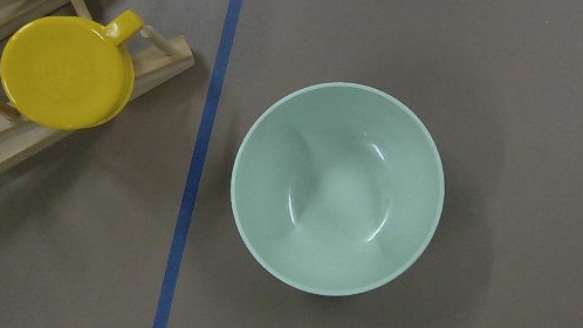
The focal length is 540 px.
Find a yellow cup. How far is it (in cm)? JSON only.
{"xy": [66, 67], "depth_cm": 31.9}
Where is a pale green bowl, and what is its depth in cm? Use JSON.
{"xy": [340, 185], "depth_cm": 38.8}
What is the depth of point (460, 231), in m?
0.385
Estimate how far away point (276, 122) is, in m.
0.357
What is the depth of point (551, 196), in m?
0.384
